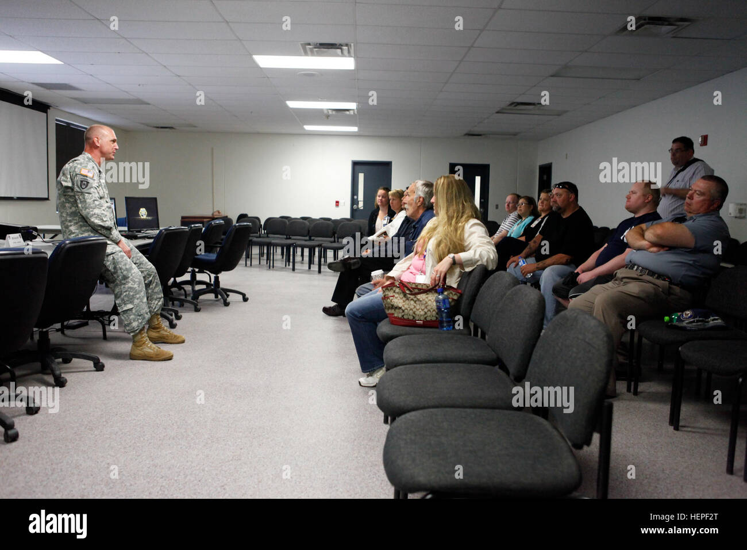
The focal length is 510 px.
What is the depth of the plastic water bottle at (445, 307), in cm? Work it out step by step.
Edges: (440, 285), (446, 330)
Real size: about 23.4 cm
Size in the image = sqrt((446 - 440)^2 + (330 - 285)^2) = 45 px
Depth = focal length * real size / size in the image = 510 * 23.4 / 45 = 265.2 cm
